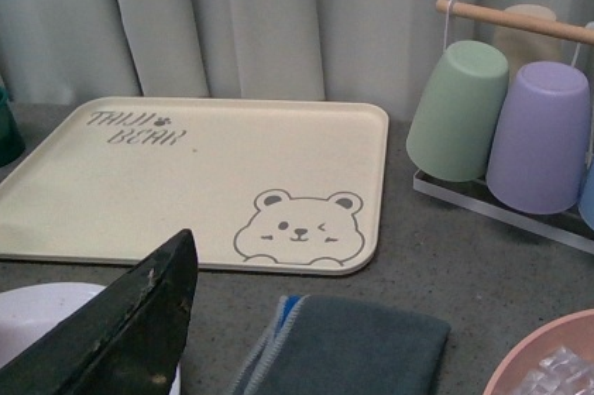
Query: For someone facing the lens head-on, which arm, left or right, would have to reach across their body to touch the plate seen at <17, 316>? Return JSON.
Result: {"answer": "left"}
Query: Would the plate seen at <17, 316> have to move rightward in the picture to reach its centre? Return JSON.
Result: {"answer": "yes"}
